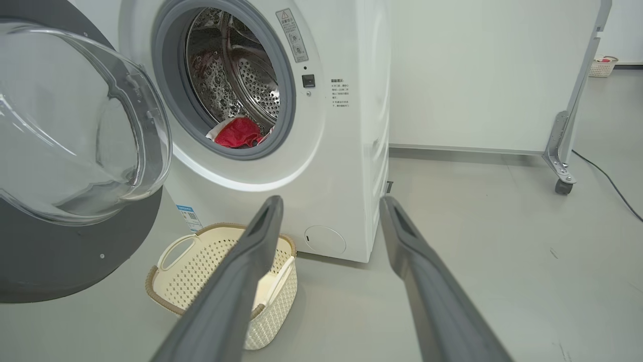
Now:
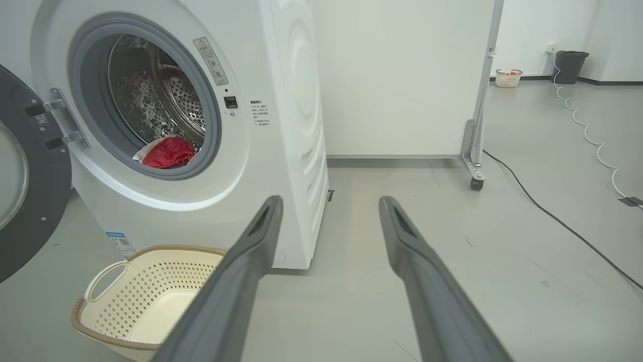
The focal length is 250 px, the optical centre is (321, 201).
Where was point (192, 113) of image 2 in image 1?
[257, 95]
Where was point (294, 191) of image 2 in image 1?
[364, 179]
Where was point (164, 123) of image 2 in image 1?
[231, 104]
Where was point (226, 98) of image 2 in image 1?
[304, 77]
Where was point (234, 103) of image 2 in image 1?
[312, 82]
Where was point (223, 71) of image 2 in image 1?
[304, 46]
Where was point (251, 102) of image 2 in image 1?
[331, 81]
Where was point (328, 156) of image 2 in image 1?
[391, 145]
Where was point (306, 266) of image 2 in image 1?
[366, 260]
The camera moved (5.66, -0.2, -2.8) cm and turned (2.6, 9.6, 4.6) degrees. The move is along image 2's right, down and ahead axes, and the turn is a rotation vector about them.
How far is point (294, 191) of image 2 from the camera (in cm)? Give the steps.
Same point in image 1: (364, 179)
Lens distortion: small
With the camera's turn undone = (364, 179) rotated by (-2.6, -9.6, -4.6) degrees = (320, 189)
Shift in x = 320 - 294 = 26 px
Pixels from centre = 320 - 321 = -1 px
Depth = (focal length * move right - pixels from centre * move ahead) / shift = (250 * 5.66 - (-1) * (-2.8)) / 26 = (1415 - 2.8) / 26 = 1412.2 / 26 = 54.3 cm
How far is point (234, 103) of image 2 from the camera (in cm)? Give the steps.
Same point in image 1: (312, 82)
Lens distortion: small
With the camera's turn undone = (312, 82) rotated by (-2.6, -9.6, -4.6) degrees = (261, 96)
Shift in x = 261 - 234 = 27 px
Pixels from centre = 261 - 321 = -60 px
Depth = (focal length * move right - pixels from centre * move ahead) / shift = (250 * 5.66 - (-60) * (-2.8)) / 27 = (1415 - 168) / 27 = 1247 / 27 = 46.2 cm
